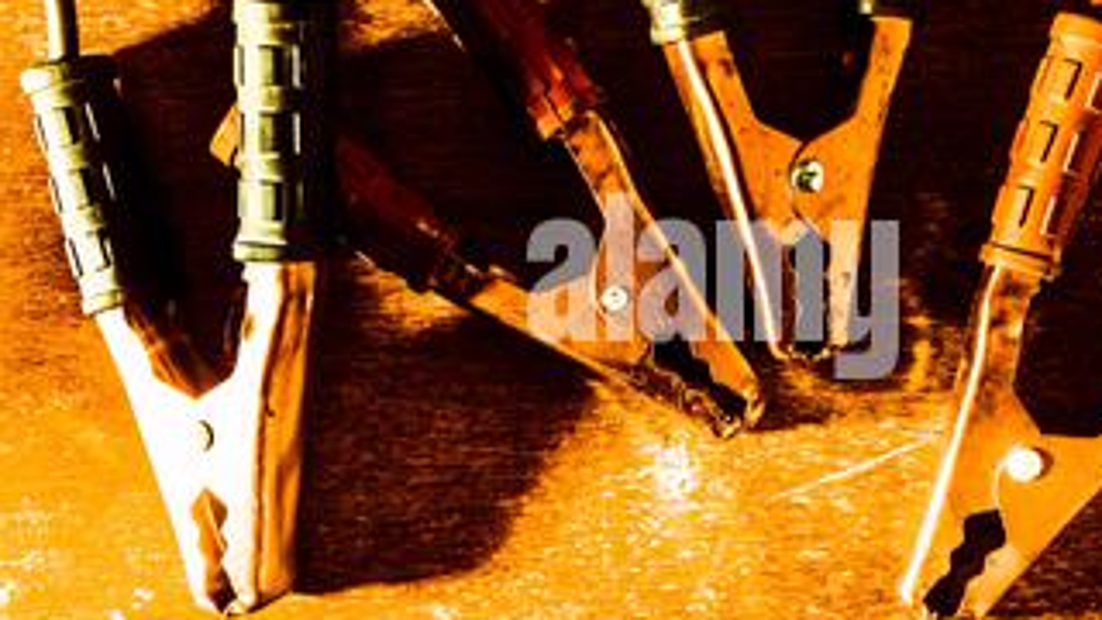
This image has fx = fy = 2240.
**How much length does the alligator clip at (149, 353) have, in m? Answer in a sentence.**
Measured end to end, the alligator clip at (149, 353) is approximately 0.151m.

**Depth of the alligator clip at (149, 353) from the viewer, in m? Answer in a sentence.**
The depth of the alligator clip at (149, 353) is 0.556m.

**With the gripper opened to 0.04m, will the alligator clip at (149, 353) fit between the fingers? Answer yes or no.**
No.

**Looking at this photo, what's the depth of the clamp handle at (1062, 142), in m? Answer in a sentence.**
From the viewpoint of this photo, the clamp handle at (1062, 142) is 0.538m away.

